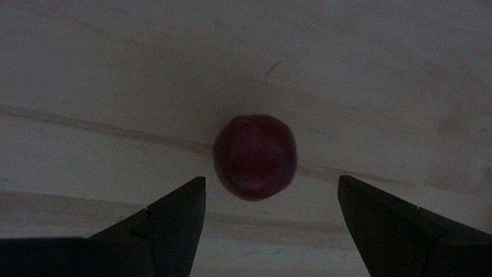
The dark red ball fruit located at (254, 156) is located 1.9 centimetres from the end effector's fingertips.
